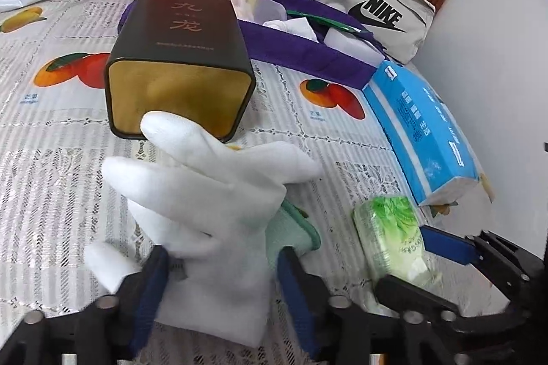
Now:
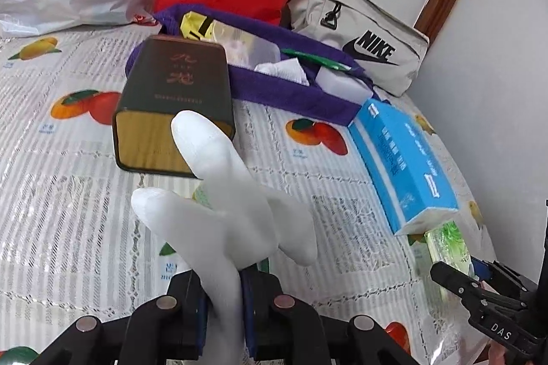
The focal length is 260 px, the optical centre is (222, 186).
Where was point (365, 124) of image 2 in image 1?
[382, 87]
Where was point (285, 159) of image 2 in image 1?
[303, 121]
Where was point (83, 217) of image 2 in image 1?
[73, 197]
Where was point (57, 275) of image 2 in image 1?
[45, 271]
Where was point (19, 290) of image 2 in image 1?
[3, 292]
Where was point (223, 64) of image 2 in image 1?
[232, 14]
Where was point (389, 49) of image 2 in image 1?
[396, 15]
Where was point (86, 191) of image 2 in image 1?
[75, 165]
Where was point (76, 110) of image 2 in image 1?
[63, 75]
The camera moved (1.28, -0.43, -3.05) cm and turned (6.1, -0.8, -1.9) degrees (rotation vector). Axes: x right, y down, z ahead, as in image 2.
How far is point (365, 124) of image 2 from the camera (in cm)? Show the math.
Same point in image 1: (382, 87)
Lens distortion: too large to triangulate
Depth: about 27.2 cm
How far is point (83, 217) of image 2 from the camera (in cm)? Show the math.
Same point in image 1: (73, 197)
Lens distortion: too large to triangulate
Depth: about 16.1 cm
